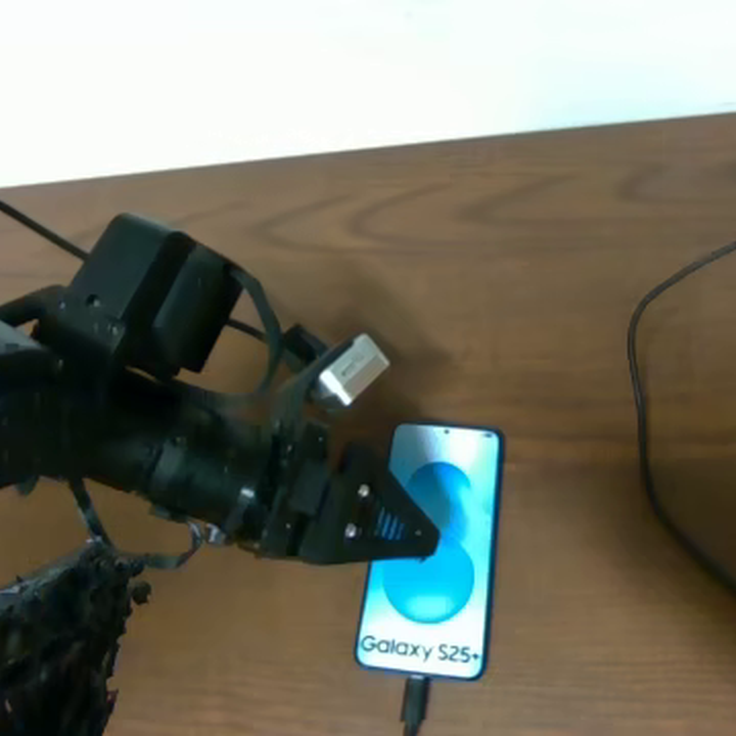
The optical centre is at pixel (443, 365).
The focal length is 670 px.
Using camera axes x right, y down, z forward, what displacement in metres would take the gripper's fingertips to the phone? (-0.011, 0.113, 0.294)
